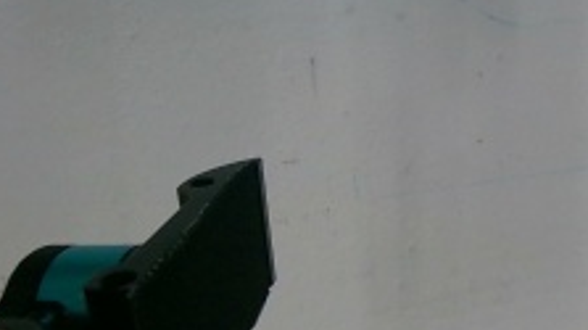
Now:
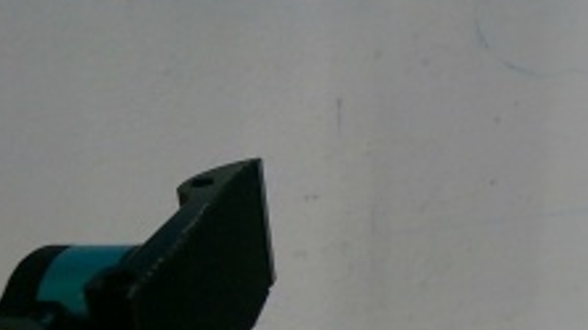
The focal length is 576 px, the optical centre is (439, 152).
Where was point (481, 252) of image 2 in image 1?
[471, 215]
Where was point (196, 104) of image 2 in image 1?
[165, 68]
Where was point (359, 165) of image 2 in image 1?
[337, 126]
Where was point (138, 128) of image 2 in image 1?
[108, 94]
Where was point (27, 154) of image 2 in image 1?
out of view
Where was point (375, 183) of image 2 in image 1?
[355, 145]
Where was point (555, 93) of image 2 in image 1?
[540, 45]
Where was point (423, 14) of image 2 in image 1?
out of view
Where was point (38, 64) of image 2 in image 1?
[3, 33]
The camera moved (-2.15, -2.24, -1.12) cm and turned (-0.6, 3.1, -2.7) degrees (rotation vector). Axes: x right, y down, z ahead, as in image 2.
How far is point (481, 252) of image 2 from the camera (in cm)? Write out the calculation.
Match in image 1: (471, 215)
Lens distortion: small
With the camera's turn undone = (471, 215) rotated by (0.6, -3.1, 2.7) degrees = (437, 210)
Shift in x = 437 - 481 = -44 px
Pixels from centre = 437 - 439 = -2 px
Depth = (focal length * move right - pixels from centre * move ahead) / shift = (576 * (-2.15) - (-2) * (-1.12)) / (-44) = (-1238.4 - 2.24) / (-44) = -1240.64 / (-44) = 28.2 cm
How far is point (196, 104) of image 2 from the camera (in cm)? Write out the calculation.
Match in image 1: (165, 68)
Lens distortion: small
With the camera's turn undone = (165, 68) rotated by (0.6, -3.1, 2.7) degrees = (130, 45)
Shift in x = 130 - 196 = -66 px
Pixels from centre = 130 - 439 = -309 px
Depth = (focal length * move right - pixels from centre * move ahead) / shift = (576 * (-2.15) - (-309) * (-1.12)) / (-66) = (-1238.4 - 346.08) / (-66) = -1584.48 / (-66) = 24.0 cm
